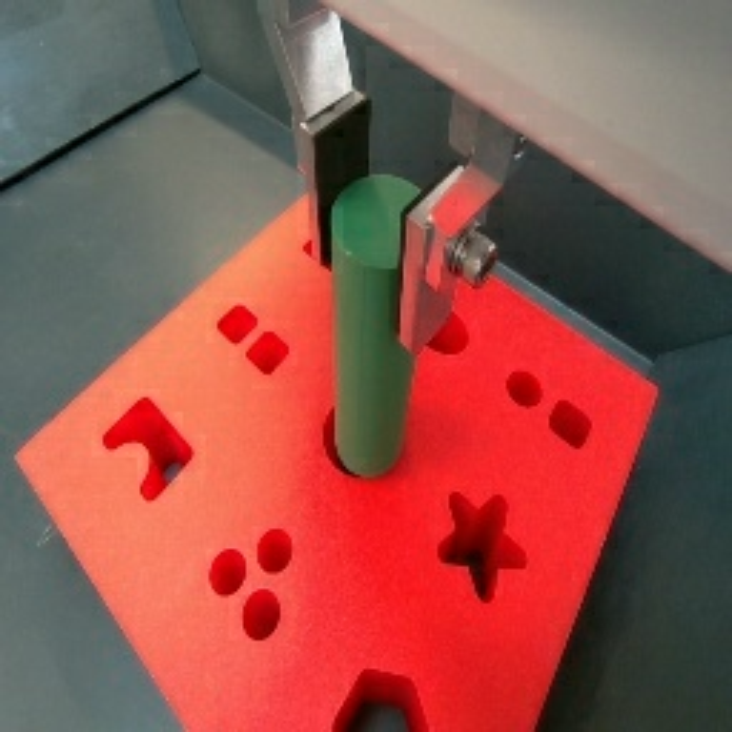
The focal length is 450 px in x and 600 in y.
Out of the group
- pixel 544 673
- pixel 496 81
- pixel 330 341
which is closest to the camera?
pixel 496 81

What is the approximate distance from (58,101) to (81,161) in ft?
0.16

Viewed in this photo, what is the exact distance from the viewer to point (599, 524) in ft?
0.64

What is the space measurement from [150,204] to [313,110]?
0.31 meters

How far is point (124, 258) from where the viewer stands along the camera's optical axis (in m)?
0.35

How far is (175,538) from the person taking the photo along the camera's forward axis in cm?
19.1

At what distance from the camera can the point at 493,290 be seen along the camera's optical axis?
26.4 centimetres

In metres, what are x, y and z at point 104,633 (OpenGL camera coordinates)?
(-0.126, -0.100, -0.220)

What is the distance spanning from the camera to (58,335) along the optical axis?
311 mm

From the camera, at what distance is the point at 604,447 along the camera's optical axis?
0.703 feet

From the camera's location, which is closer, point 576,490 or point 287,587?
point 287,587

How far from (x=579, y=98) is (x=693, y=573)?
190 millimetres

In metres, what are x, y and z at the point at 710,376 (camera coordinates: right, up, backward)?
(0.203, -0.004, -0.255)

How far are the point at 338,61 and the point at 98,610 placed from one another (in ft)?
0.74

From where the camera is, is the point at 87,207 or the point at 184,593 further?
the point at 87,207

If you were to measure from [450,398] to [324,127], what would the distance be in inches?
5.18

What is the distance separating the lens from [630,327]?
0.991 ft

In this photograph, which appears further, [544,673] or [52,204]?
[52,204]

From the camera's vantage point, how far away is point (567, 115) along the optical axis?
0.07m

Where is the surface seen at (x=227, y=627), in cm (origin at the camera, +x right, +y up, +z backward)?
(-5.1, -7.7, -17.4)

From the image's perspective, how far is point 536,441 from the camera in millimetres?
215

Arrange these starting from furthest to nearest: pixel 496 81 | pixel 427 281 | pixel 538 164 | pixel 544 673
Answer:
pixel 538 164 → pixel 544 673 → pixel 427 281 → pixel 496 81

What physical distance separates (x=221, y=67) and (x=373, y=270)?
427 mm
